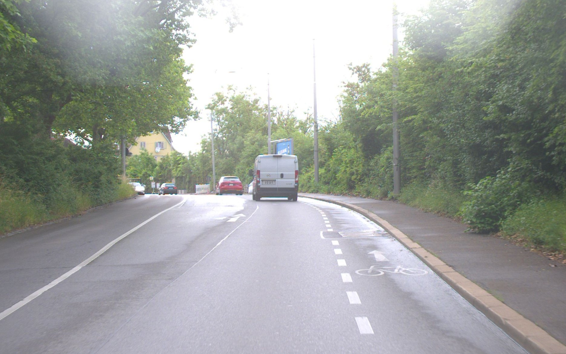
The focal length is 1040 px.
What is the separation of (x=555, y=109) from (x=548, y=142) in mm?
1359

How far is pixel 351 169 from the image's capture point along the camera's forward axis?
5833 cm

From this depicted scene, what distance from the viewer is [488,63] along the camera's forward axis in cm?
2024

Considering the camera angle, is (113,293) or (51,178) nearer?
(113,293)

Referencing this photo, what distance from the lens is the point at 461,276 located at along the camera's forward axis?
43.0 feet

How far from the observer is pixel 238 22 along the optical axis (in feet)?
160

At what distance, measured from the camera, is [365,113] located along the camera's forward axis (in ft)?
170

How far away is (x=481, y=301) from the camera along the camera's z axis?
35.4 feet

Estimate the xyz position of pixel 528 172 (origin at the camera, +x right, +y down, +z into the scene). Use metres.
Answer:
(5.10, -0.10, 21.59)

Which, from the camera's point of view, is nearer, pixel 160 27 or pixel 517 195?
pixel 517 195

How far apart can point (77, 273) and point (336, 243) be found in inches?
235

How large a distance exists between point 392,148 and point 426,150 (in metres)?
11.6

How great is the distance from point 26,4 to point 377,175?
3017cm

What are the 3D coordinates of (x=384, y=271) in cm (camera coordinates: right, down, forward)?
(141, 131, 1450)

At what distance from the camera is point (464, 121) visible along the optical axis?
25.1 m

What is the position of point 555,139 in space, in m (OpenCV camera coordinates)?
(4.80, -0.66, 18.27)

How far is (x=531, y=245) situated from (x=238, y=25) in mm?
33499

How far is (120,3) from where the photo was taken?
36.4m

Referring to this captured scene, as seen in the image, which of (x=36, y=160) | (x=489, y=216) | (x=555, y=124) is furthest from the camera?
(x=36, y=160)

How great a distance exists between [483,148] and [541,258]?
10.00m

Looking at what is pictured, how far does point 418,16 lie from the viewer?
91.0ft

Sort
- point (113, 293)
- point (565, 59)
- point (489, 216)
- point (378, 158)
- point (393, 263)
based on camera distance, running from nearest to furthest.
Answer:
point (113, 293), point (565, 59), point (393, 263), point (489, 216), point (378, 158)

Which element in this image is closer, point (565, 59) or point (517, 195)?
point (565, 59)
